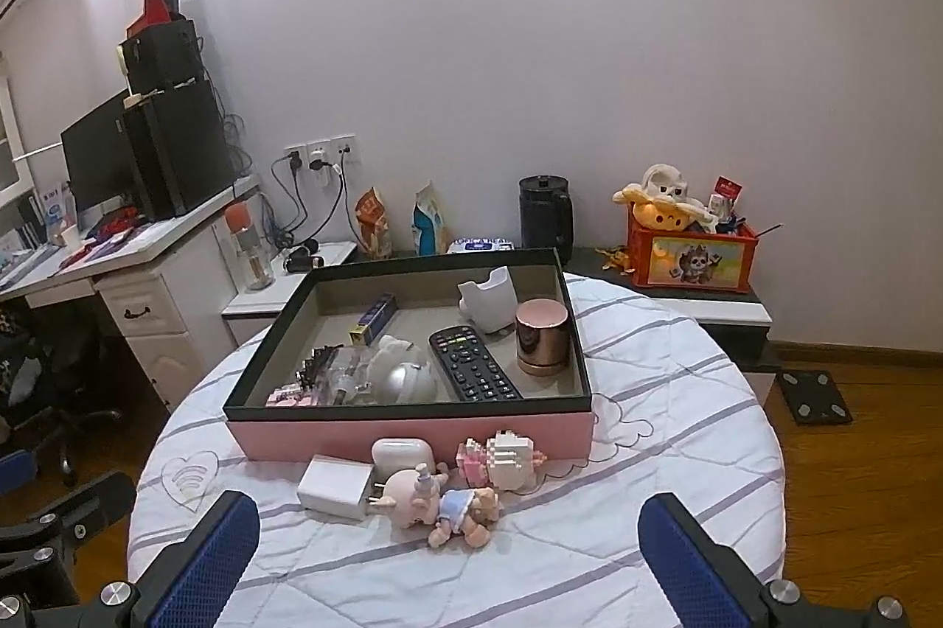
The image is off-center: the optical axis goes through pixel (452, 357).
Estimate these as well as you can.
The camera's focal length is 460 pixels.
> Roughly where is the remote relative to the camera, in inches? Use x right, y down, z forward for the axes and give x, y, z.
(0.6, -0.4, 15.7)
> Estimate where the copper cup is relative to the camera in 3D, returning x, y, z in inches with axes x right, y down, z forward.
(3.1, -1.6, 14.5)
